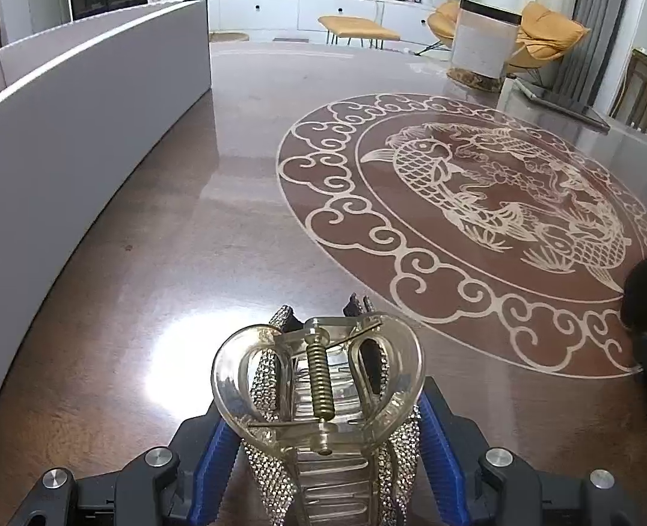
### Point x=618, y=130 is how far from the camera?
The camera is 45.9 cm from point x=618, y=130.

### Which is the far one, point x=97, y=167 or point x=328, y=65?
Point x=328, y=65, I'd say.

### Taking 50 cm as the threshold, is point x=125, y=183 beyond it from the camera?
Nope

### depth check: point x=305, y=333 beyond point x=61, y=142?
Nope

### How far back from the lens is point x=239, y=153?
Point x=239, y=153 sits about 25.6 cm away.

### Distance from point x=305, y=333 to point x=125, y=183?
I get 20.1 cm.

